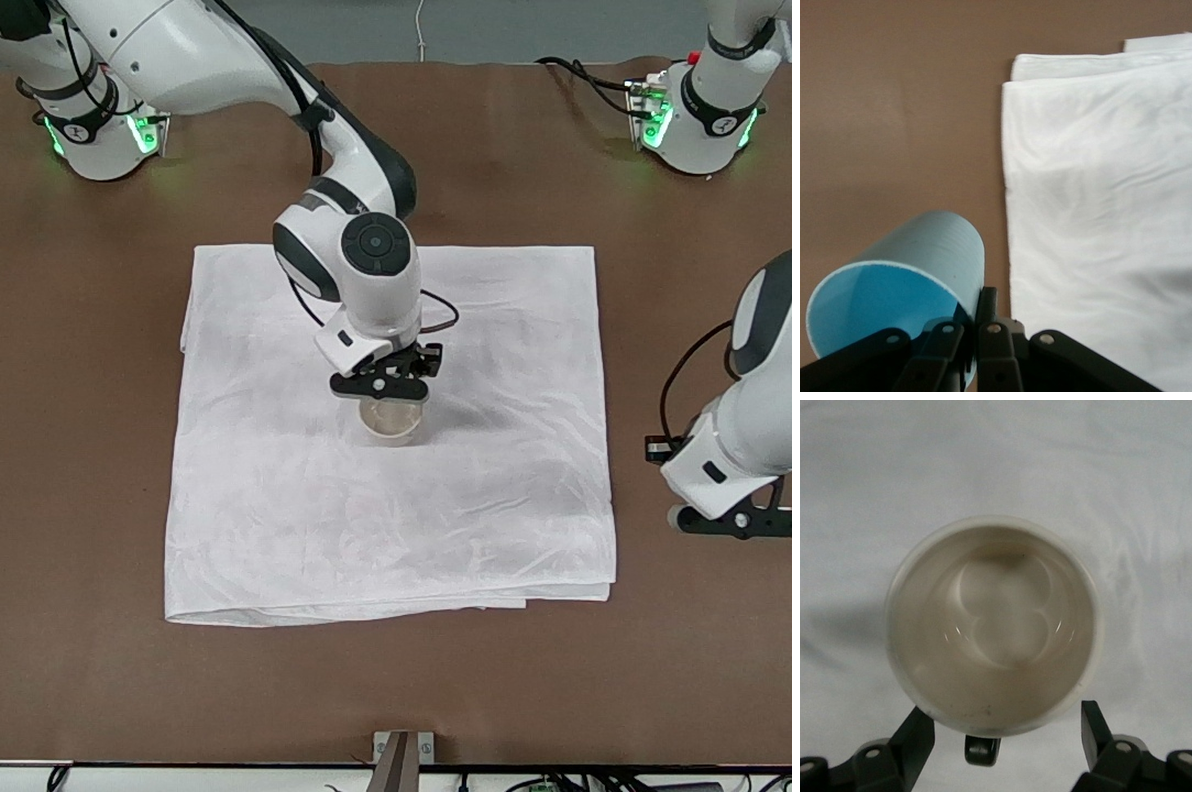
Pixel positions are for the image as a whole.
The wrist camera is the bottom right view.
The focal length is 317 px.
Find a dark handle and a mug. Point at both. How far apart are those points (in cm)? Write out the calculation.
Dark handle: pixel (983, 749), depth ≈ 16.9 cm
Mug: pixel (993, 621), depth ≈ 19.4 cm
Offset across the image ≈ 6.7 cm
Depth offset = 19.4 − 16.9 = 2.5 cm
Total distance = √(offset across the image² + depth offset²) = √(6.7² + 2.5²) = 7.2 cm
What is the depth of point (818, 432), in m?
0.199
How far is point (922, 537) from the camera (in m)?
0.204
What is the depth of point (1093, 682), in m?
0.207
